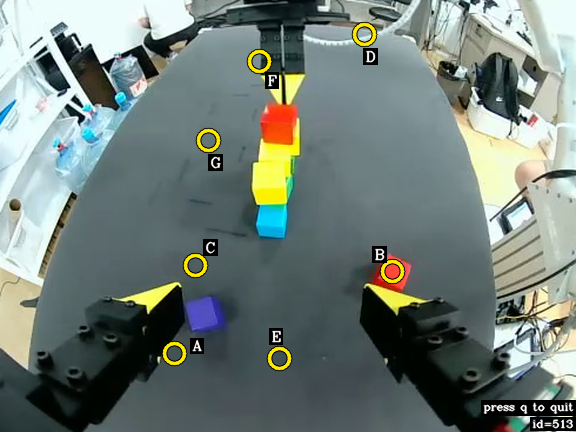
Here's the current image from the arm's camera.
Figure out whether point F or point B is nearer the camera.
point B
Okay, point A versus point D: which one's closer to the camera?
point A
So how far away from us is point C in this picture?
27.8cm
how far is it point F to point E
56.0cm
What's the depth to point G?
36.8cm
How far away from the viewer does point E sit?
23.0cm
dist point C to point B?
22.1cm
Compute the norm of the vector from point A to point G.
31.2cm
